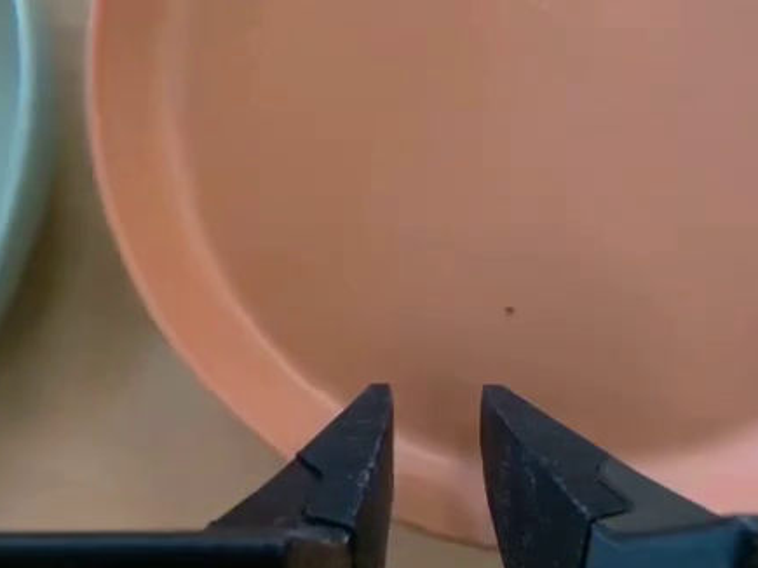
- What left/right and up/down correction puts the peach plate @ (546, 227) dead ahead of the jaws (mm)? Reply in plain English.
- You'd go 27 millimetres to the right and 29 millimetres up.
- How far does the arm still need to advance before the fingertips are even with the peach plate @ (546, 227) (mm)? Reply in plain English.
- Roughly 32 millimetres.
